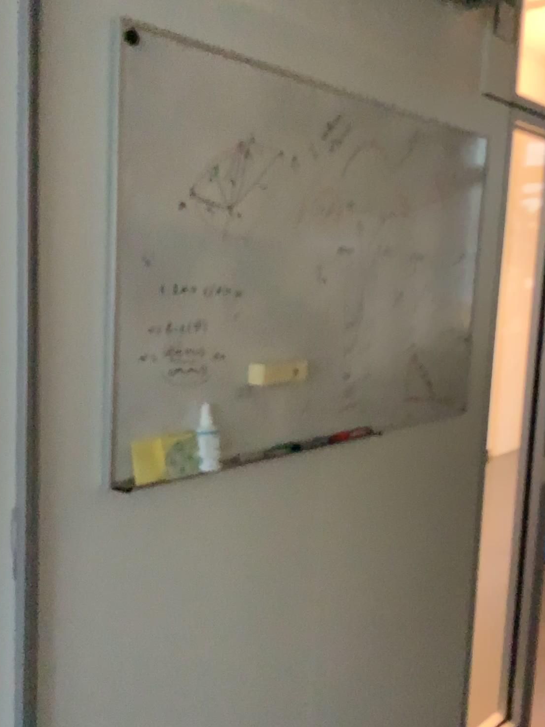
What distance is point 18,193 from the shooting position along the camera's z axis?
3.63 feet

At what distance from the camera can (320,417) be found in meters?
1.69

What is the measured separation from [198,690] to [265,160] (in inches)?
41.1

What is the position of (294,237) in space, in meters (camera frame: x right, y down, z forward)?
(0.04, -0.25, 1.55)

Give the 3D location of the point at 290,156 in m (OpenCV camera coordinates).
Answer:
(0.04, -0.41, 1.51)

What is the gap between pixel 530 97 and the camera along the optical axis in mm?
2553

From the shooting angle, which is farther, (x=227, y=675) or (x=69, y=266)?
(x=227, y=675)

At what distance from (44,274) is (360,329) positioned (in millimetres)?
805

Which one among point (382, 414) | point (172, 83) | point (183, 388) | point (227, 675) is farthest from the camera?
point (382, 414)

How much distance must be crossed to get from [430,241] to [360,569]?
831 millimetres

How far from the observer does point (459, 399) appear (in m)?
2.15

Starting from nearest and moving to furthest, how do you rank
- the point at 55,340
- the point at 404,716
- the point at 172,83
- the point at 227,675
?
the point at 55,340, the point at 172,83, the point at 227,675, the point at 404,716

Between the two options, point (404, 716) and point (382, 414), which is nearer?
point (382, 414)

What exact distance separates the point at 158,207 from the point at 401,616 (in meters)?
1.34

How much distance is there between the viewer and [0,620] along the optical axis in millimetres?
1177

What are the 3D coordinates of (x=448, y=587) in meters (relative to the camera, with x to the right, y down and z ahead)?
(0.52, 0.66, 2.29)

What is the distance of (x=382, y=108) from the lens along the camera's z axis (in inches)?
67.9

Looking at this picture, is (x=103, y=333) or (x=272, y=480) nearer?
(x=103, y=333)

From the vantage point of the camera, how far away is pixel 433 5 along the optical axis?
188 cm

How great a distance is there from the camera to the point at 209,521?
1.50 meters

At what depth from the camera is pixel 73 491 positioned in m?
1.26

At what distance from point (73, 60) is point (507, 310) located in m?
2.64

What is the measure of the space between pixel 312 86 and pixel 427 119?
1.44ft
